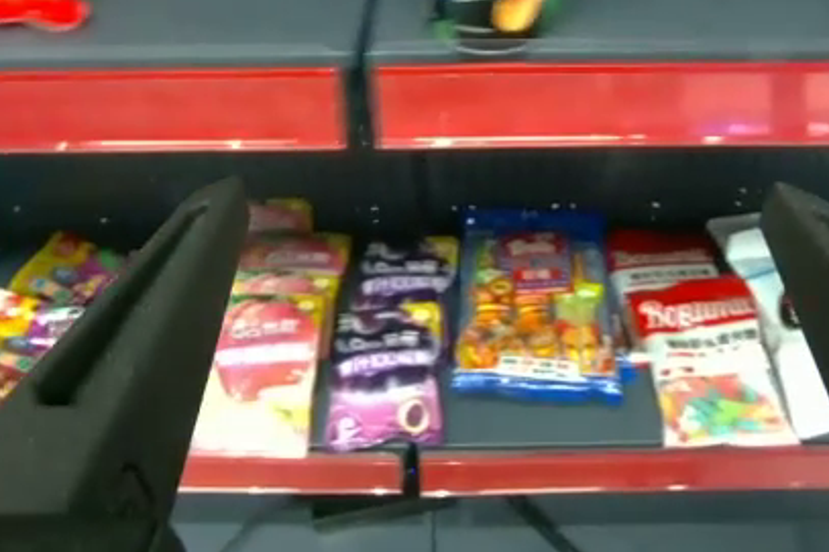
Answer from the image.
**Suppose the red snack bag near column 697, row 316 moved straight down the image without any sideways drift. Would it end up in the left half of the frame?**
no

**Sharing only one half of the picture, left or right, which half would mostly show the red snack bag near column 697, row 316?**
right

